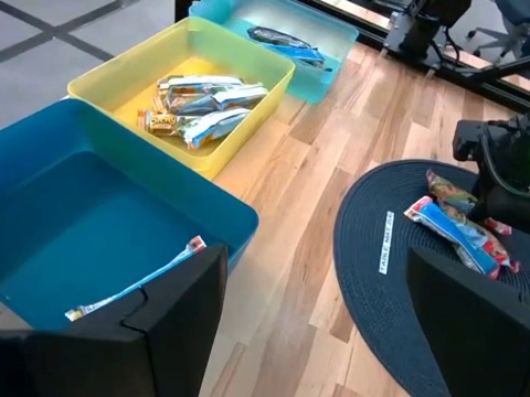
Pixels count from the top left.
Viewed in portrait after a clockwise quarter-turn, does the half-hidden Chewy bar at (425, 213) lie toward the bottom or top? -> bottom
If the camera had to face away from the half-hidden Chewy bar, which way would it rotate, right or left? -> left
